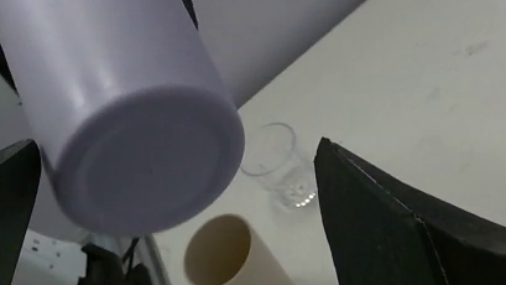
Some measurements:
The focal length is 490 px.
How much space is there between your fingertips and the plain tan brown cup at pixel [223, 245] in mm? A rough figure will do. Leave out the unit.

436

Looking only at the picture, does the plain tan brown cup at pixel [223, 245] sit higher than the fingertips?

no

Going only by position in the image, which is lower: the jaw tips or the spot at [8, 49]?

the jaw tips

